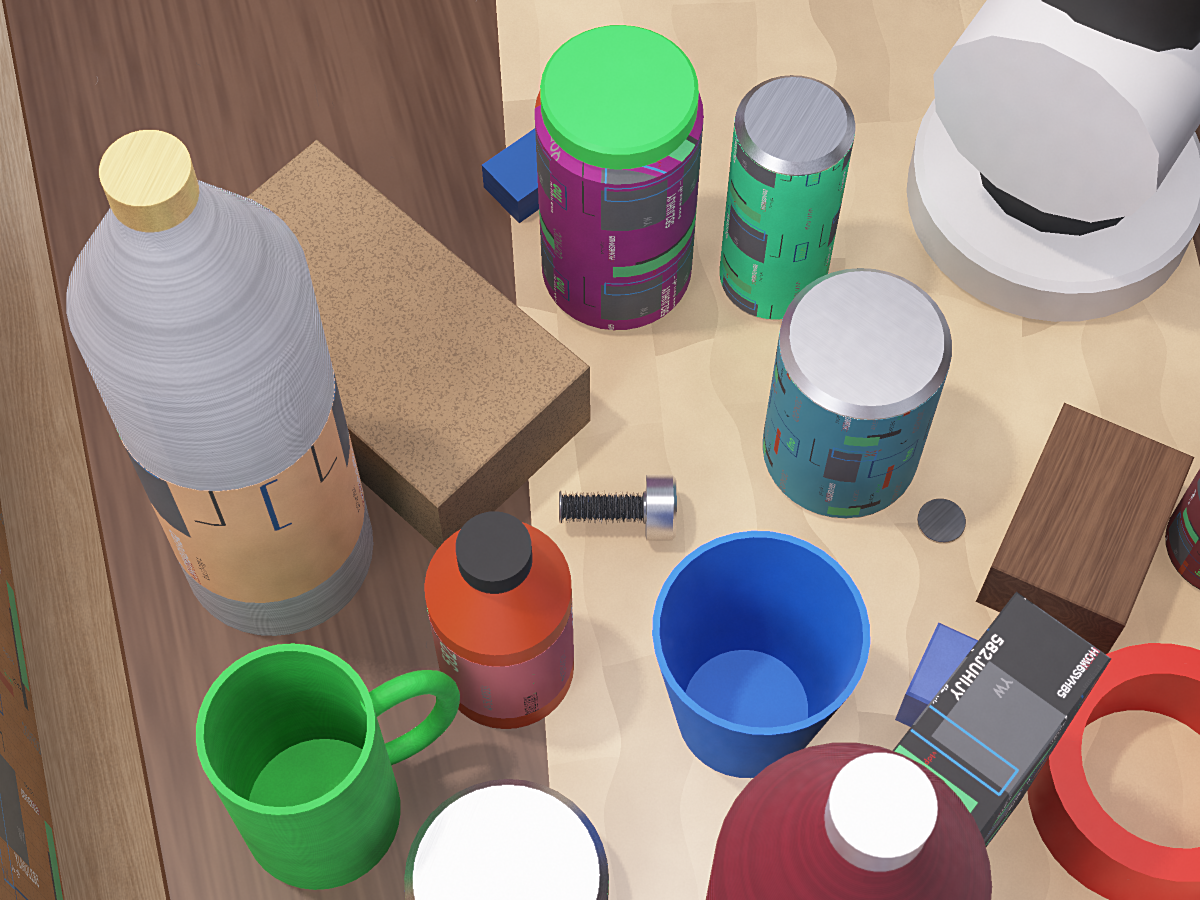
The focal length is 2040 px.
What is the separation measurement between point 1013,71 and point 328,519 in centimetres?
34.8

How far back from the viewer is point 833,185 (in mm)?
904

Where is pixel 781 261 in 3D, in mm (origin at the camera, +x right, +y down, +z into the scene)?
(84, -87, 948)

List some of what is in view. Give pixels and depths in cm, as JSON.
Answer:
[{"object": "bottle", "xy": [222, 389], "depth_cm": 72.2}, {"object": "block", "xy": [1088, 525], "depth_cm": 90.7}]

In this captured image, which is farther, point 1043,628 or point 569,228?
point 569,228

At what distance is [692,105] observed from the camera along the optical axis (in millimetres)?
874

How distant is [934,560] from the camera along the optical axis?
94.6 centimetres

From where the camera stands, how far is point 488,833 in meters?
0.853

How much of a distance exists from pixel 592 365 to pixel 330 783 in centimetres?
23.9

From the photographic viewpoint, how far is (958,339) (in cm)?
99.7

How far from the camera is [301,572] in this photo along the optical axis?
2.876ft

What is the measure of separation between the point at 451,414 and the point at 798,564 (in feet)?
0.573

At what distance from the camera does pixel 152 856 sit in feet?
6.044

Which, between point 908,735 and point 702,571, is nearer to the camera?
point 908,735

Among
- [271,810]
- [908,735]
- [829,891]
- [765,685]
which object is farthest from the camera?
[765,685]

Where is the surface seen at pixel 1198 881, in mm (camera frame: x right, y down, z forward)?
(243, 175, 831)

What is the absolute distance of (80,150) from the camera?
3.434 feet

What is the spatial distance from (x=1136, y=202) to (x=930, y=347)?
0.383 ft
